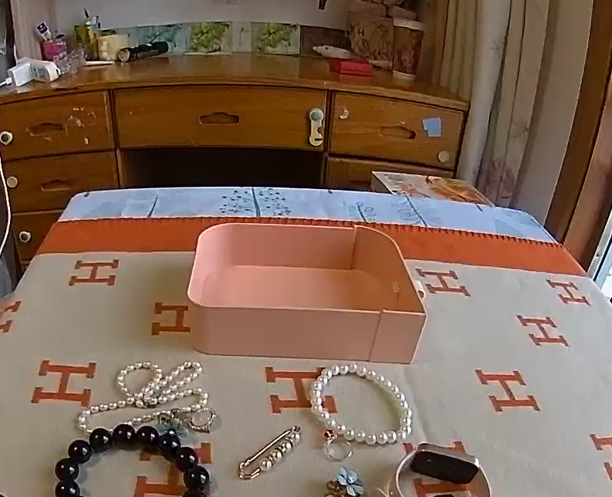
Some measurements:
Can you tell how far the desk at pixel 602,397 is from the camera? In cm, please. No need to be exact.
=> 36 centimetres
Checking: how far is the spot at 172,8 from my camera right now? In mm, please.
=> 1384 millimetres
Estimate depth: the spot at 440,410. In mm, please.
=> 325 millimetres
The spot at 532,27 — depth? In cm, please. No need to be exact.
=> 94 centimetres
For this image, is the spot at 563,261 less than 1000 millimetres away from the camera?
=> yes
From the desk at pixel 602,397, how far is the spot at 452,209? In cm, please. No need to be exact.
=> 35 centimetres
